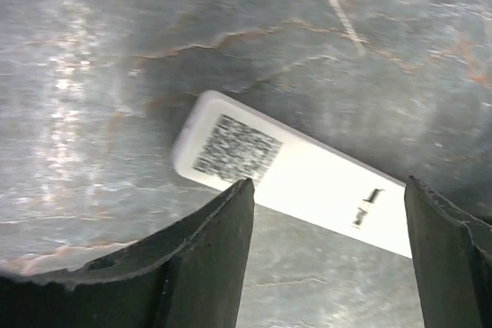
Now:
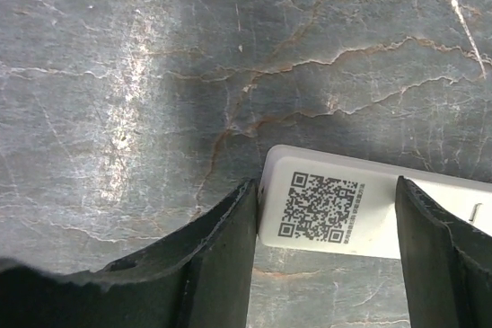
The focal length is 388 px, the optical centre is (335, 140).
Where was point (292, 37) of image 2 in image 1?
[172, 24]
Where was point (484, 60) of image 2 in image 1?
[360, 40]
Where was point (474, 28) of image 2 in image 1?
[347, 11]
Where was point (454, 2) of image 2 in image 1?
out of view
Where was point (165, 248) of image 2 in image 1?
on the gripper
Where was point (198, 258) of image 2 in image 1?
on the gripper
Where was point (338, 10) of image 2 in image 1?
out of view
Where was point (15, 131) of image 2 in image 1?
out of view
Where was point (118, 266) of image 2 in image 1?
on the gripper
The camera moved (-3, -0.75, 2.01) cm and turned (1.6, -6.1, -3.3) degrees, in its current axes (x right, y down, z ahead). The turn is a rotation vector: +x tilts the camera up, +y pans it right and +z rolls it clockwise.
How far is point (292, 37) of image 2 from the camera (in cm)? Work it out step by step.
In image 1: (172, 24)
Lens distortion: small
Corrected for the turn = (172, 24) rotated by (-1.6, 6.1, 3.3) degrees = (226, 32)
Parallax in x = 226 - 292 = -66 px
Pixels from centre = 226 - 335 = -109 px
Depth = (focal length * move right - pixels from centre * move ahead) / parallax = (388 * (-3) - (-109) * 2.01) / (-66) = (-1164 - (-219.09)) / (-66) = -944.91 / (-66) = 14.3 cm
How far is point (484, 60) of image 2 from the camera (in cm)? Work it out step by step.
In image 1: (360, 40)
Lens distortion: small
Corrected for the turn = (360, 40) rotated by (-1.6, 6.1, 3.3) degrees = (407, 53)
Parallax in x = 407 - 484 = -77 px
Pixels from centre = 407 - 335 = 72 px
Depth = (focal length * move right - pixels from centre * move ahead) / parallax = (388 * (-3) - 72 * 2.01) / (-77) = (-1164 - 144.72) / (-77) = -1308.72 / (-77) = 17.0 cm
